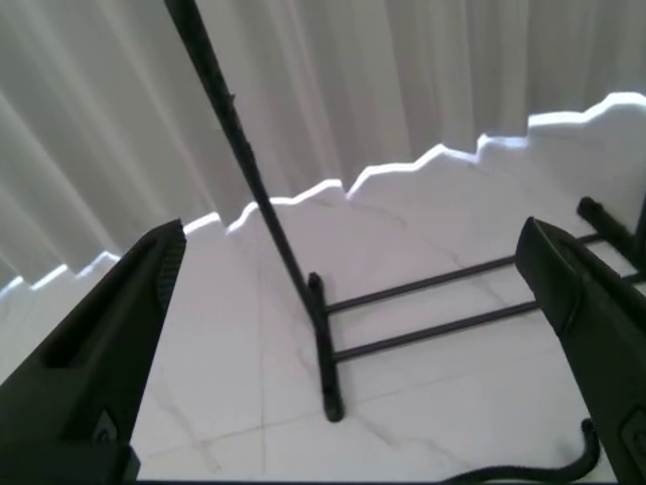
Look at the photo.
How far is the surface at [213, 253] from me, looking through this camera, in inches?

56 inches, roughly.

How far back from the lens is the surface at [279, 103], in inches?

Somewhere near 52 inches.

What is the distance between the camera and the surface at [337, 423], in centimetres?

That's 87 centimetres.

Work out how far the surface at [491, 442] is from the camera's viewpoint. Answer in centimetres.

That's 77 centimetres.

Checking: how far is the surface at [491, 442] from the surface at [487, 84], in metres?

I'd say 1.04 metres.

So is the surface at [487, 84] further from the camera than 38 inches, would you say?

Yes.

